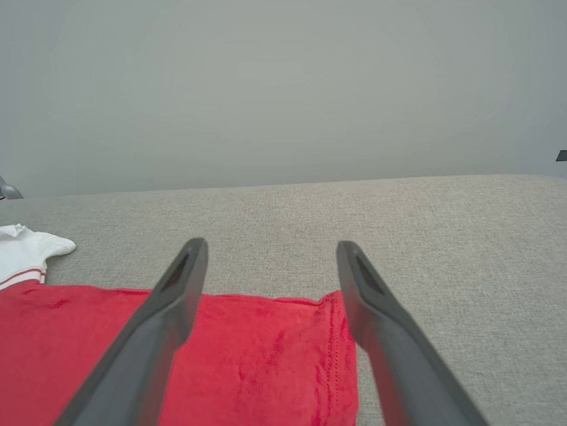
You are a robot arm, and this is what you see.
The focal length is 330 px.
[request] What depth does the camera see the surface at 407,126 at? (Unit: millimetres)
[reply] About 546 millimetres.
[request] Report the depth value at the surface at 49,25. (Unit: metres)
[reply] The depth is 0.498 metres.
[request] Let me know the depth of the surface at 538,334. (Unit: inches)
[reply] Its depth is about 8.9 inches.
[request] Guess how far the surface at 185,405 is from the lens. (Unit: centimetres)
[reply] It's 19.8 centimetres away.
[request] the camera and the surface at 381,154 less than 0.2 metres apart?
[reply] no
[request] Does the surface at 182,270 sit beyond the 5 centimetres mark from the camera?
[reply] yes
